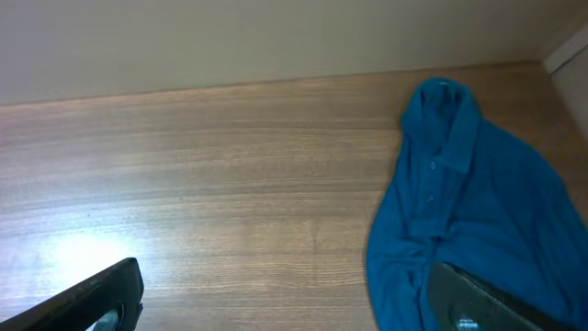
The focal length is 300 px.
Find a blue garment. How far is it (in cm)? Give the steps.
Location: (476, 212)
Edges: (381, 204), (571, 204)
Apparent size = 571 - 381 = 190 px
Physical size: about 29.1 cm
Depth = focal length * physical size / apparent size = 300 * 29.1 / 190 = 45.9 cm
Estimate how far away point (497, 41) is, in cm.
53.8
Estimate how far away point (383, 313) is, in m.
0.405
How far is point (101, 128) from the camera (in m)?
0.569
